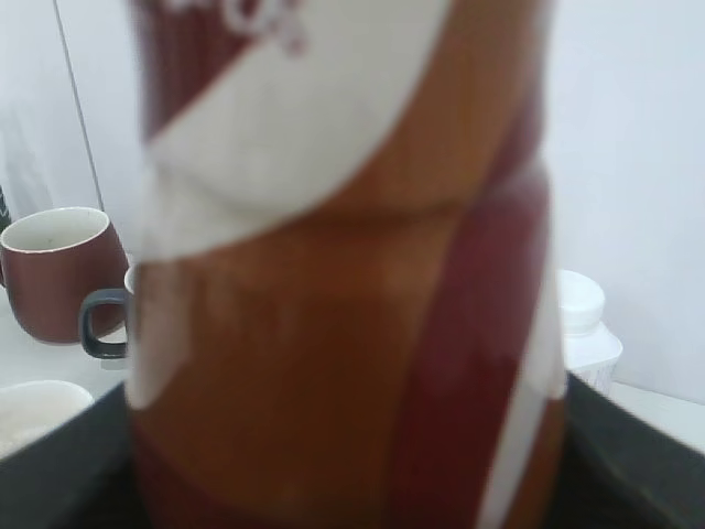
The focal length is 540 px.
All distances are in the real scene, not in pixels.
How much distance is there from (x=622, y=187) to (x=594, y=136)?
0.136 feet

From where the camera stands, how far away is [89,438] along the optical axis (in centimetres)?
7.5

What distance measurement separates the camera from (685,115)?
34.1 centimetres

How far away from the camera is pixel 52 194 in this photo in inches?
25.00

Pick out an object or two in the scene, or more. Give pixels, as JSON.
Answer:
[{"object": "coffee bottle", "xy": [340, 276]}]

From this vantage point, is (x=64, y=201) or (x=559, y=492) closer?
(x=559, y=492)

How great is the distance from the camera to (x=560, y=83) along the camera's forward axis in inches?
14.61

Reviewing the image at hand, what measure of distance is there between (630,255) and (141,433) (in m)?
0.39

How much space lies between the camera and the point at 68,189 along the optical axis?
0.62 m

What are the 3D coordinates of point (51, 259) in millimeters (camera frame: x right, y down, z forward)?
(-216, 11, 388)

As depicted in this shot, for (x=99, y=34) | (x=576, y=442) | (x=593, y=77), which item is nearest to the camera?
(x=576, y=442)

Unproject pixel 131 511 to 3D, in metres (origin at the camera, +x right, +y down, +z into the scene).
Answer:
(-0.028, 0.034, 0.069)

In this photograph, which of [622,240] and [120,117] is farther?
[120,117]

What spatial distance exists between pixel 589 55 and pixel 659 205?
0.11m

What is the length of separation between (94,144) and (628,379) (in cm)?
54.6

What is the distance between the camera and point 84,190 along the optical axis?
61.3 cm

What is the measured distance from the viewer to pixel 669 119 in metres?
0.35

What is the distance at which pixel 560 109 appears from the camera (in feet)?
1.24
